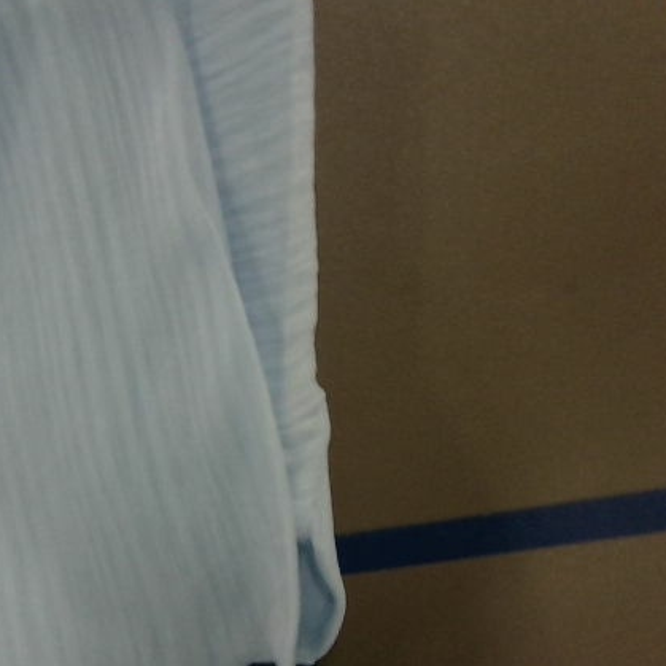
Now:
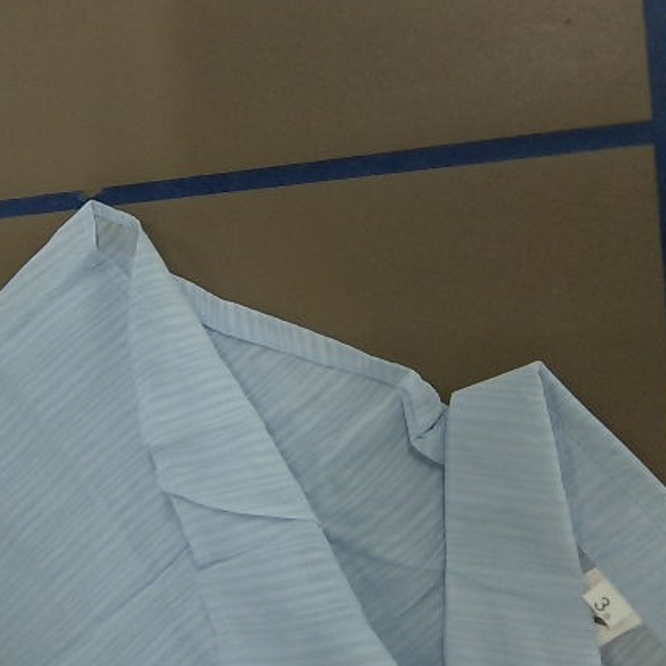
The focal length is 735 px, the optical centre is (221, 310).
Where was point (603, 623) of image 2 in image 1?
out of view
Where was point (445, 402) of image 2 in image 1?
out of view
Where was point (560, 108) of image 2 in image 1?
[573, 459]
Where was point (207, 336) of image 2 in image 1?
out of view
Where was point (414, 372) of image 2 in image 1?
out of view
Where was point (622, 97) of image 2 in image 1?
out of view
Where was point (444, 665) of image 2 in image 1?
out of view
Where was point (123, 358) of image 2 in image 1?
out of view
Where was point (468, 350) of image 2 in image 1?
out of view
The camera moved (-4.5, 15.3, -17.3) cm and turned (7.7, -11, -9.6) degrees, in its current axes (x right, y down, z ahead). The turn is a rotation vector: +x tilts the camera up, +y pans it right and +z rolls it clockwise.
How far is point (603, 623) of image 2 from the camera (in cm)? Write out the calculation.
Match in image 1: out of view, so can't triangulate
Estimated depth ≈ 29.3 cm
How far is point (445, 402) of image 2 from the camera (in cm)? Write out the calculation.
Match in image 1: out of view, so can't triangulate
Estimated depth ≈ 31.9 cm
